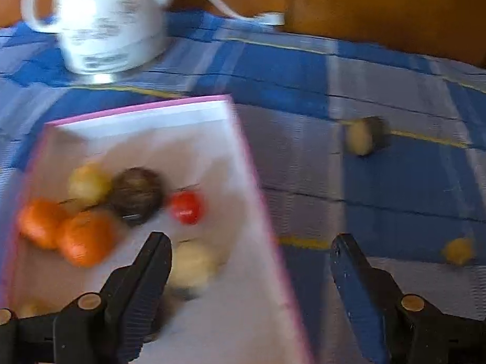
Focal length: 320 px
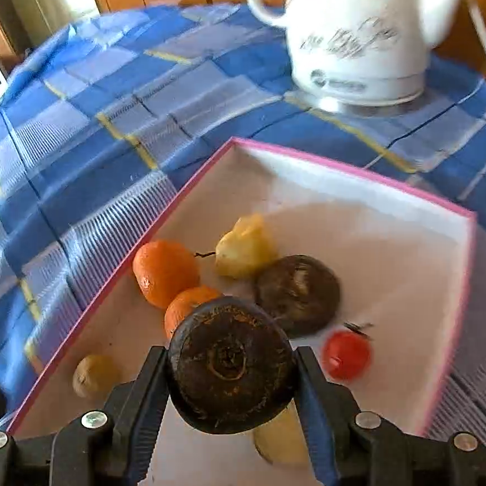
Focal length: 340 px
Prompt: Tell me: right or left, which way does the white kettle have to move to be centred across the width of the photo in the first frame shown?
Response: right

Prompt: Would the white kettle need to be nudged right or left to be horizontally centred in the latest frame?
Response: left

